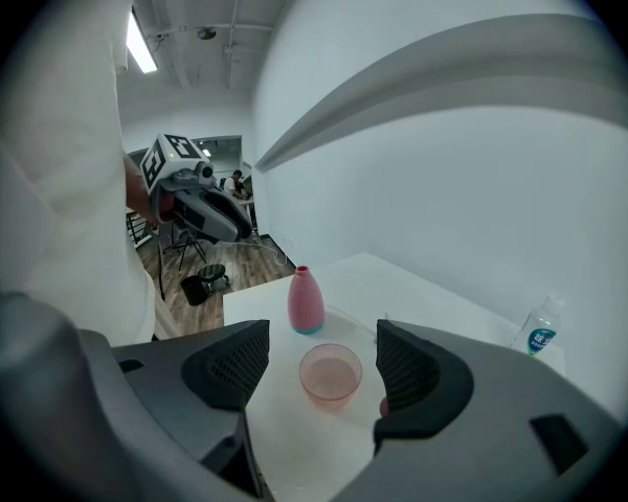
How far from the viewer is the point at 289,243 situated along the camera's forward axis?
2.098 m

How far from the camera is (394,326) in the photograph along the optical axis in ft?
0.260

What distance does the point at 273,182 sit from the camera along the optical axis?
2.230m

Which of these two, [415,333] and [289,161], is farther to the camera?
[289,161]

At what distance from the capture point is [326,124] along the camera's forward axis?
0.837m

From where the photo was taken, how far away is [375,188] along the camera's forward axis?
65.1 cm

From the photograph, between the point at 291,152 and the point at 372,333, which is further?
the point at 291,152

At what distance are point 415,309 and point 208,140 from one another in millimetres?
3992

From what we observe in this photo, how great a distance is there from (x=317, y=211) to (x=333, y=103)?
735 millimetres

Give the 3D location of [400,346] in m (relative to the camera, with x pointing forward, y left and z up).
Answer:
(0.067, -0.042, -0.048)

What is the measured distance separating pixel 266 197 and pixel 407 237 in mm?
2895

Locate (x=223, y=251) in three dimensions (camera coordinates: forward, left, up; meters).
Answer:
(2.883, 1.767, -0.021)

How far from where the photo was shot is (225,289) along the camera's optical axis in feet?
5.875

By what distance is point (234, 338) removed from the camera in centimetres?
6.8

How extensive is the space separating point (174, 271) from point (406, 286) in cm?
310.0

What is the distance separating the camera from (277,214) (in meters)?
2.343

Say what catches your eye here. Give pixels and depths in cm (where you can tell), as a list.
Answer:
- pink bottle-shaped container [305, 301]: 31.1 cm
- small water bottle [538, 329]
- clear pinkish cup [331, 378]
